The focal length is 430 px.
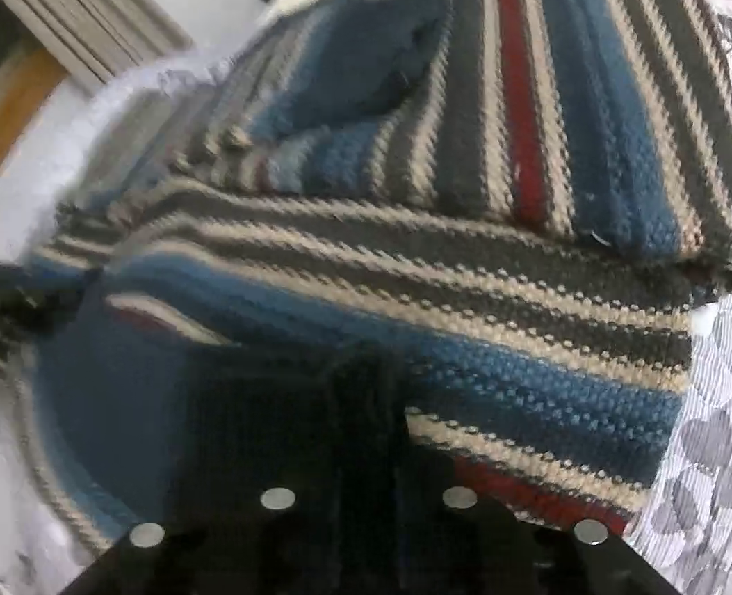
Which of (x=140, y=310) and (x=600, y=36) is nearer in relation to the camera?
(x=600, y=36)

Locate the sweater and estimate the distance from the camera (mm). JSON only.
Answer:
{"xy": [505, 264], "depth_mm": 144}

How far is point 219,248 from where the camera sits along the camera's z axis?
19.7 centimetres

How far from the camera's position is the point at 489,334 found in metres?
0.138

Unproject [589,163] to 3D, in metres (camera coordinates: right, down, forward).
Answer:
(0.086, -0.052, 0.142)

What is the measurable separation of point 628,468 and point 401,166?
5.50 inches

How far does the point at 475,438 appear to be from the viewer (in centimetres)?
13.1

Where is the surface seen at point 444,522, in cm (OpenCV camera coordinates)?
(1.5, 4.4, 7.4)

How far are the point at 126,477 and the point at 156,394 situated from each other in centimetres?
4.7

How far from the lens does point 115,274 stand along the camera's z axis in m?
0.262

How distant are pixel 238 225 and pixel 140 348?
0.086 metres

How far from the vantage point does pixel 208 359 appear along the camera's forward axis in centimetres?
17.7

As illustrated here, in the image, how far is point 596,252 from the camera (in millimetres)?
136

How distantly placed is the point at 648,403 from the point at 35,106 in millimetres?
1542

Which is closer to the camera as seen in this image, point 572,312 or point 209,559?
point 209,559

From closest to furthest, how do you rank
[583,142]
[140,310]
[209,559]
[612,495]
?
[209,559] < [612,495] < [583,142] < [140,310]

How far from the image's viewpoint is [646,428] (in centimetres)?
11.6

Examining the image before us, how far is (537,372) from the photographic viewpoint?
0.130m
